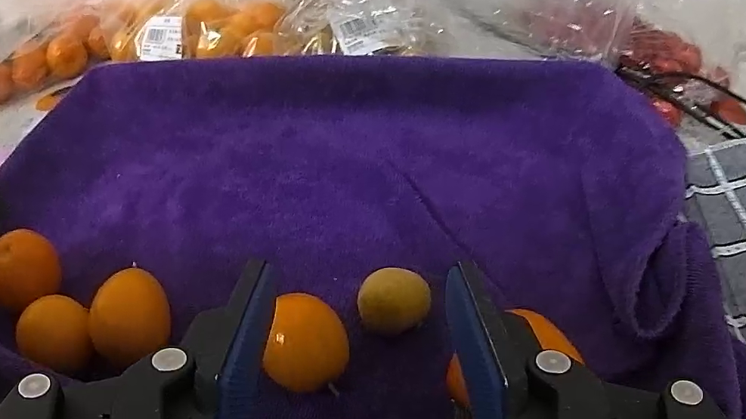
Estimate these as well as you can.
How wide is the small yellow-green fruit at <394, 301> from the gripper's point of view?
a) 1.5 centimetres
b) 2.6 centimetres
b
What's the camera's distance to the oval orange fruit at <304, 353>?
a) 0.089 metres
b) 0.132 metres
b
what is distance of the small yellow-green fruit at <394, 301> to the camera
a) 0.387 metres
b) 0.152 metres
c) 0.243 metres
b
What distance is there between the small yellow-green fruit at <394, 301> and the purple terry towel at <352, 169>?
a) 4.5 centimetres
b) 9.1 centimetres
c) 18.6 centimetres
b
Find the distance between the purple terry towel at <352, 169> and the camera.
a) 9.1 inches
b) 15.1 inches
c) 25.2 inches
a
